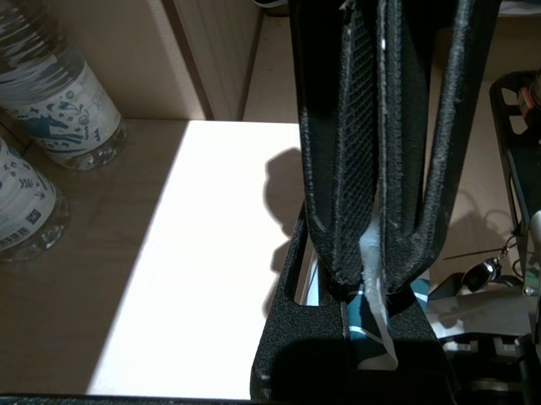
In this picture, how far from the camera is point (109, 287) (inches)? 9.1 inches.
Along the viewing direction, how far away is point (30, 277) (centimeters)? 23.9 centimeters.
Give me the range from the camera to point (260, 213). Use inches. 9.9 inches.
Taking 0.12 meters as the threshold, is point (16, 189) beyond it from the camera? Yes.
